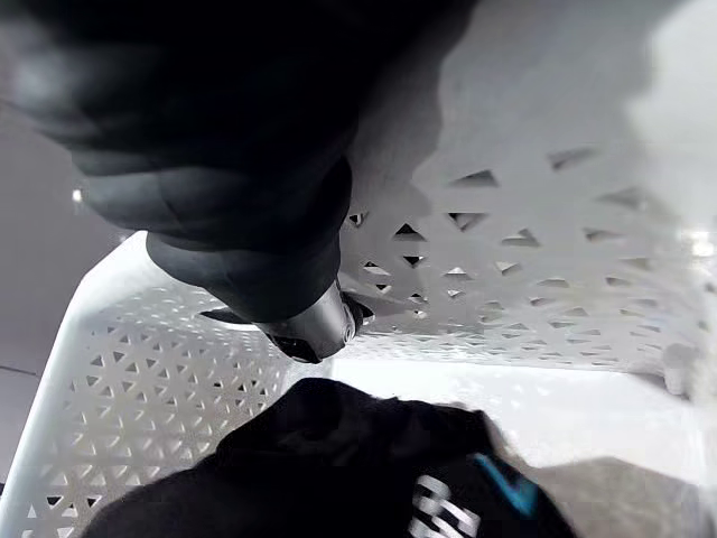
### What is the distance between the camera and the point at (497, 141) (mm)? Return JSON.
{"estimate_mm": 61}

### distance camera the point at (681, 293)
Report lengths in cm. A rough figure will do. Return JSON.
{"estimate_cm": 9}

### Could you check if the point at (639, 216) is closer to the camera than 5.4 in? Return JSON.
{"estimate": true}

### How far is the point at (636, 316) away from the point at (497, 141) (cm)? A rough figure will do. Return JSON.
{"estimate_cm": 9}

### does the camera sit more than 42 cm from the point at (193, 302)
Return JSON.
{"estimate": false}

